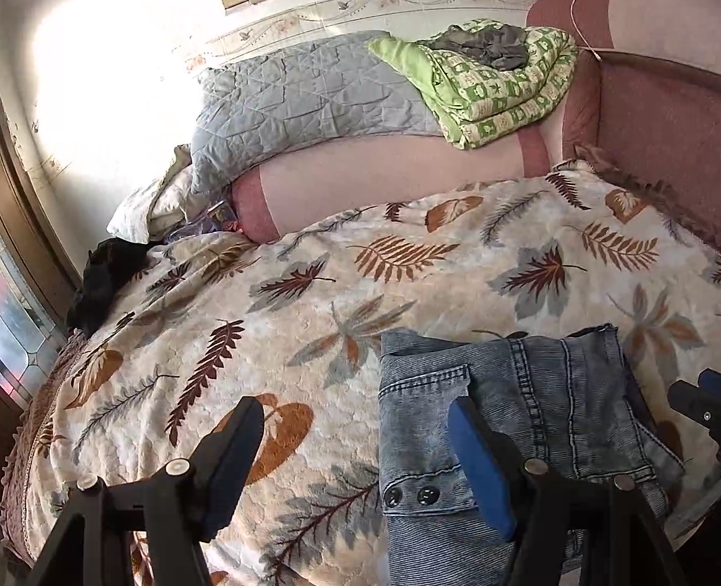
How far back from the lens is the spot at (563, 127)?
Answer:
I'd say 64.9 cm.
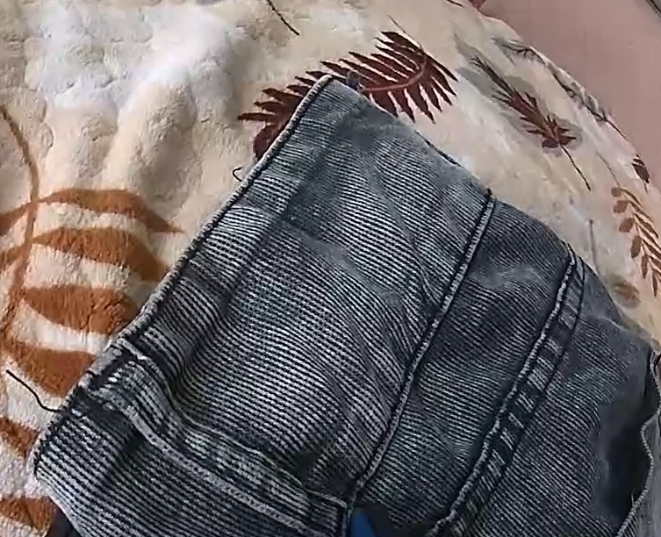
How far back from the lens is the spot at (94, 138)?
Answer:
I'd say 14.7 cm.
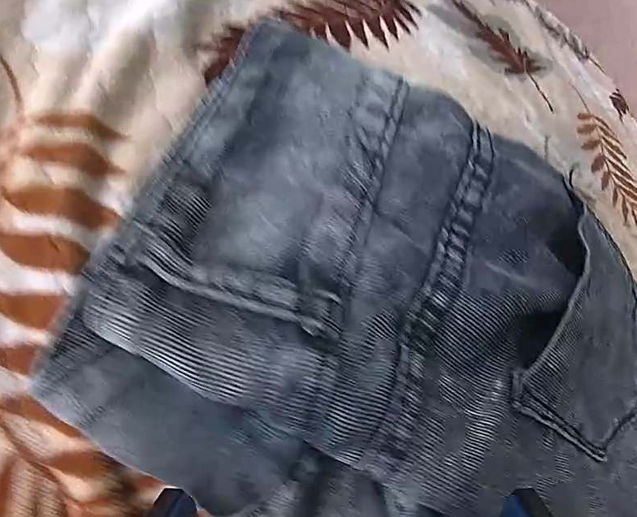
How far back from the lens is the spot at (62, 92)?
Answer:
I'd say 16.1 cm.
